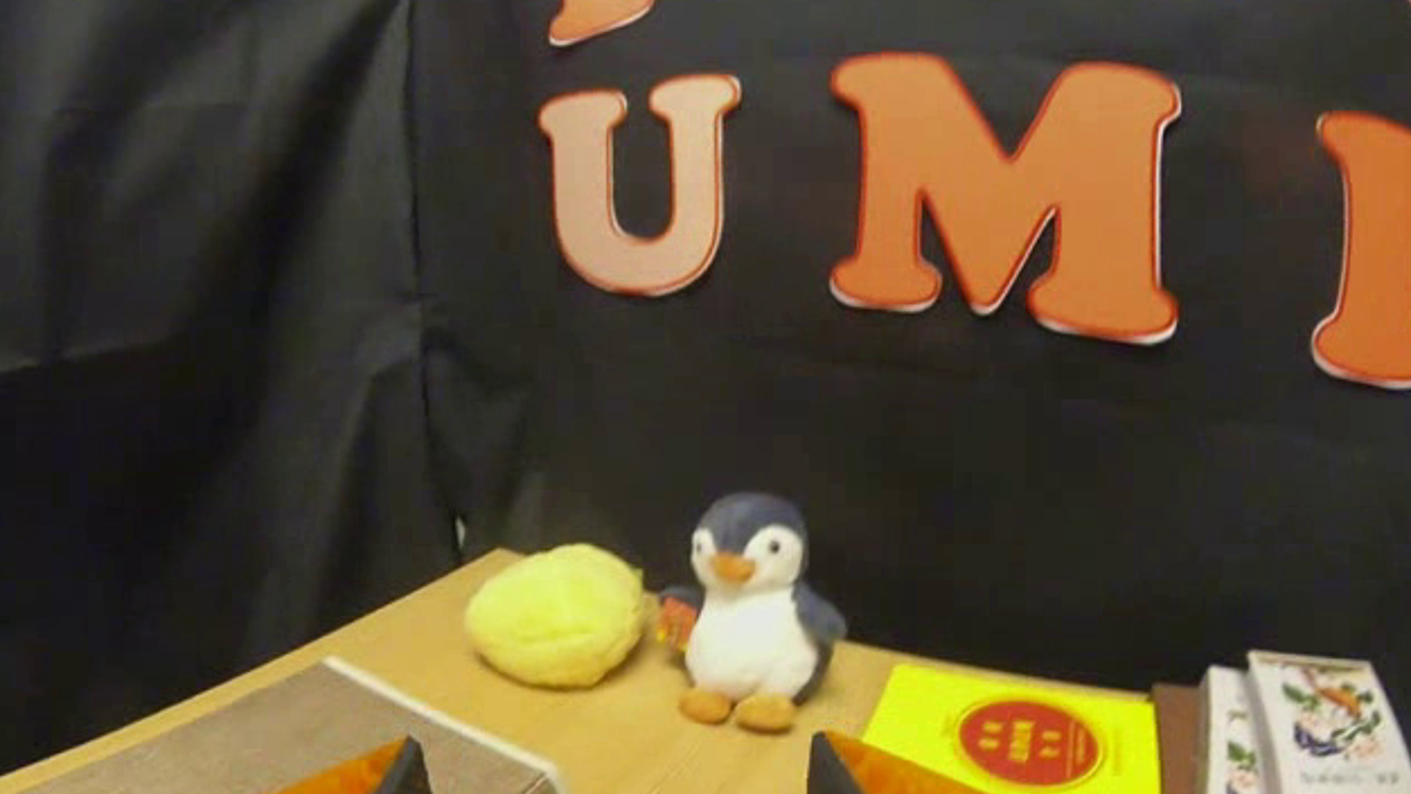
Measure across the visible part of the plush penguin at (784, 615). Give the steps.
True size ≈ 13.4 cm
Endpoints: (697, 603), (846, 625)
Size in pixels = √((846 − 697)² + (625 − 603)²) = 151 px
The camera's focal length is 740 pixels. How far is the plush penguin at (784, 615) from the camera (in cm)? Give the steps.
Depth = focal length × true size / size in pixels = 740 × 13.4 / 151 = 65.7 cm
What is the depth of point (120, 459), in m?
0.849
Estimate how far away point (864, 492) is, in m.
0.826
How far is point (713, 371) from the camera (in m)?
0.908
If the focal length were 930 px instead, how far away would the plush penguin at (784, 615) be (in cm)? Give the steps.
Depth = focal length × true size / size in pixels = 930 × 13.4 / 151 = 82.5 cm
